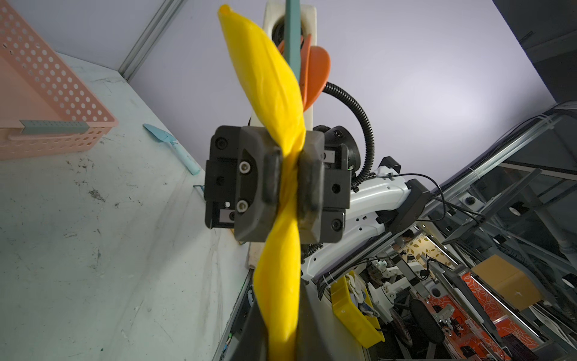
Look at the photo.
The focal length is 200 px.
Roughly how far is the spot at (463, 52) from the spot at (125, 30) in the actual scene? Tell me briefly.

Somewhere around 1.010 meters.

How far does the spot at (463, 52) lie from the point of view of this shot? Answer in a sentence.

The depth is 0.595 meters.

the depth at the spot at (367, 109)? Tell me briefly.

About 0.662 meters from the camera.

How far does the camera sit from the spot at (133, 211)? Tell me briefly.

Approximately 0.390 meters.

